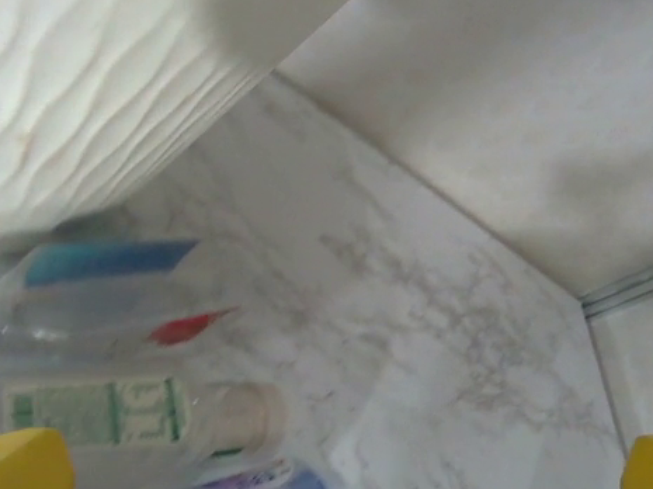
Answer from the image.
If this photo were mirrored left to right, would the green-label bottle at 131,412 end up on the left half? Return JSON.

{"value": "no"}

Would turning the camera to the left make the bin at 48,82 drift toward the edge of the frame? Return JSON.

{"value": "no"}

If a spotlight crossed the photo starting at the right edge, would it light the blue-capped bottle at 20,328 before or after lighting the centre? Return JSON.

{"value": "after"}

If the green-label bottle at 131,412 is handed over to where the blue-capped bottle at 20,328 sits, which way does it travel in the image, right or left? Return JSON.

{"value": "left"}

